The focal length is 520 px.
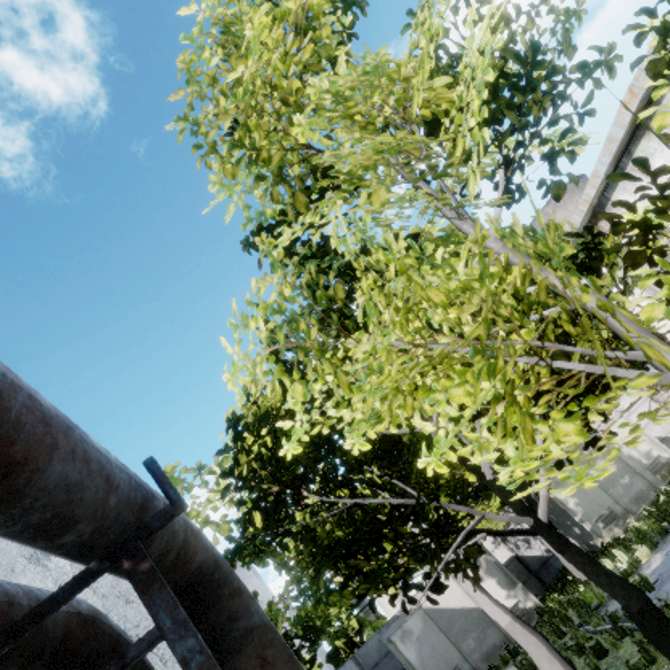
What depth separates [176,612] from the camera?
97.3 inches

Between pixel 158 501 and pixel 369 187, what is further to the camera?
pixel 369 187

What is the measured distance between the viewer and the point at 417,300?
12.1ft

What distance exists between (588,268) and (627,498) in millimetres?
19975

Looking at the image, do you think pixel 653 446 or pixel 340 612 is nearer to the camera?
pixel 653 446

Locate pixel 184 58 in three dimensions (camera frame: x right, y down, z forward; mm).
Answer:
(-1443, -2581, 5027)

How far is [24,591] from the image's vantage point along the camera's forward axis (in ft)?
9.68

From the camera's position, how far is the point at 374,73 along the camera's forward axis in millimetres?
4081

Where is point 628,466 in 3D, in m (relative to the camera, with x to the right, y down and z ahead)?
(12.48, 5.71, 22.37)

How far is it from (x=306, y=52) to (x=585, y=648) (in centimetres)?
1462

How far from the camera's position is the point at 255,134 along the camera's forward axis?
5523 millimetres

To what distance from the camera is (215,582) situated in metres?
3.96

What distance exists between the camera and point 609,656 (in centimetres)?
1137

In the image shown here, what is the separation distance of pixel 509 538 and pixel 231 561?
21.0 m

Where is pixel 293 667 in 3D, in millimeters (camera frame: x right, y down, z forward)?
(-329, 2607, 3811)

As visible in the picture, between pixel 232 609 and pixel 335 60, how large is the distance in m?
6.31

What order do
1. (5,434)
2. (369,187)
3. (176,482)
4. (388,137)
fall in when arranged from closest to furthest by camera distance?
(5,434)
(388,137)
(369,187)
(176,482)

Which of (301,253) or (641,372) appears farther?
(301,253)

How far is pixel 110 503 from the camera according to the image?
244 cm

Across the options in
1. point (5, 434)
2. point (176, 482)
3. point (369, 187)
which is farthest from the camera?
point (176, 482)

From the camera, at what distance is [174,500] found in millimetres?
2790

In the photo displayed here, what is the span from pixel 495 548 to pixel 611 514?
17.9 ft

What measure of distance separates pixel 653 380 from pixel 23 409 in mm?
3897
